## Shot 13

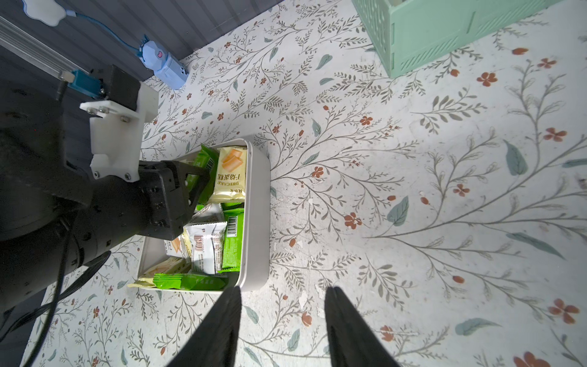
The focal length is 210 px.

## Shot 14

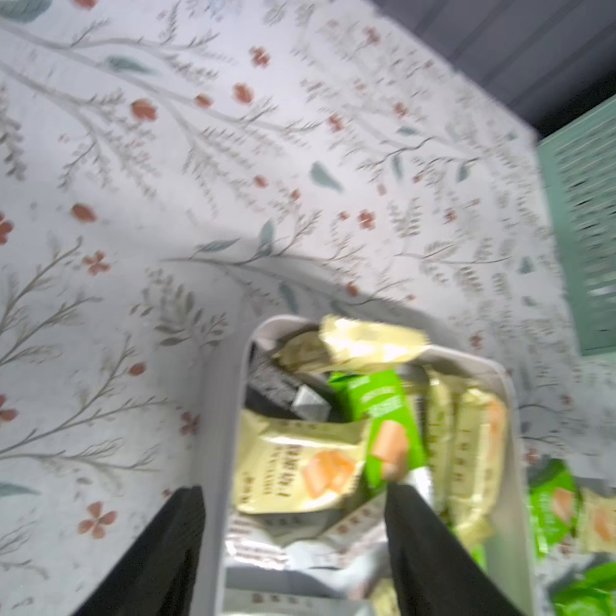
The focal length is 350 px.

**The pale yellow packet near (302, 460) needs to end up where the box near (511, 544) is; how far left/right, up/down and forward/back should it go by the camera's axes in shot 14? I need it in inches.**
4.8 inches right, 2.3 inches down, 1.3 inches forward.

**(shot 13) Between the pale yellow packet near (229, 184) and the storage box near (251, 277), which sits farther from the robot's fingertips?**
The pale yellow packet.

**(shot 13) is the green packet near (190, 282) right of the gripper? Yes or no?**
No.

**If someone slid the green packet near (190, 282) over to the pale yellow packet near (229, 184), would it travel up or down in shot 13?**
Up.

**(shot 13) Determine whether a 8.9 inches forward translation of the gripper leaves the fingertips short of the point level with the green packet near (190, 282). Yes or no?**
No.

